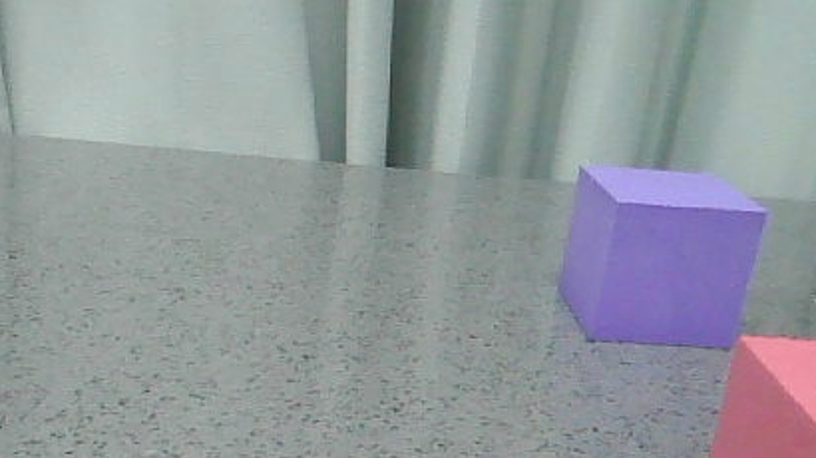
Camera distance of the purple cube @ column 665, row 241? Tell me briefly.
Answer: The depth of the purple cube @ column 665, row 241 is 0.386 m.
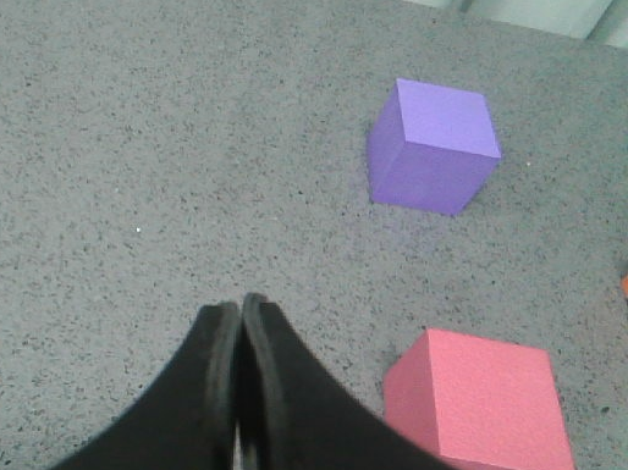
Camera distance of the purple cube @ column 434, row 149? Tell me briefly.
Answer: The depth of the purple cube @ column 434, row 149 is 0.365 m.
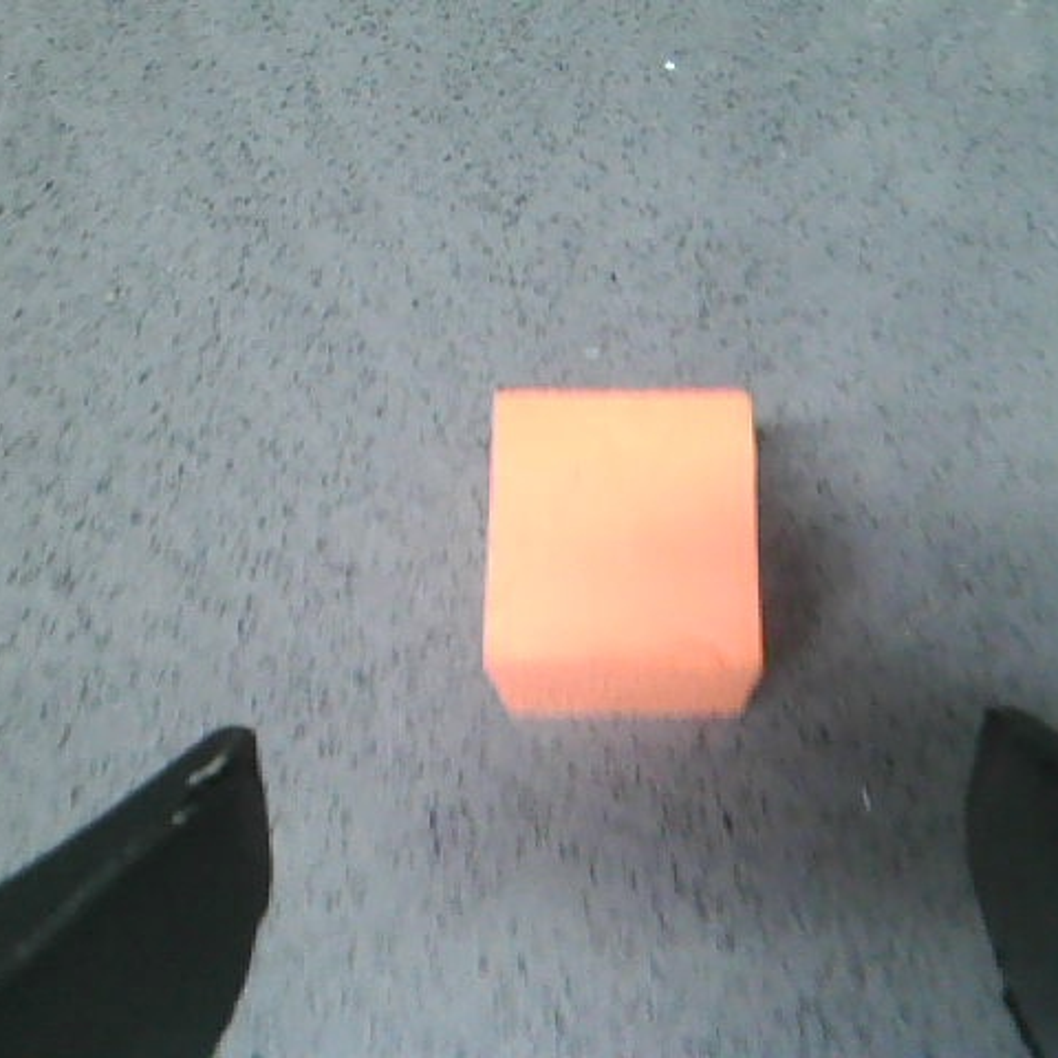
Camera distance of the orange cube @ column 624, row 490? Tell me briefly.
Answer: The depth of the orange cube @ column 624, row 490 is 0.240 m.
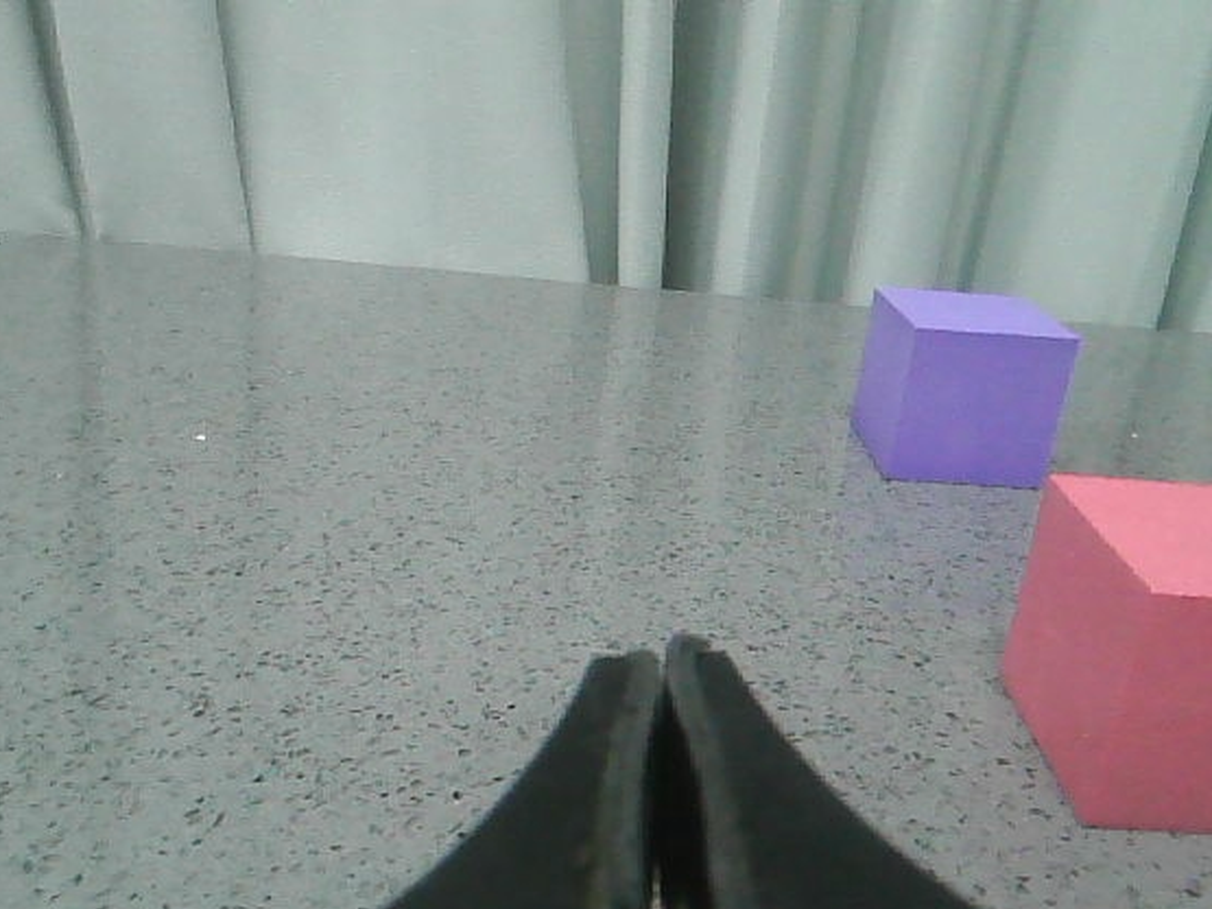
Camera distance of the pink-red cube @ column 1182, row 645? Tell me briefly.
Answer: The depth of the pink-red cube @ column 1182, row 645 is 0.217 m.
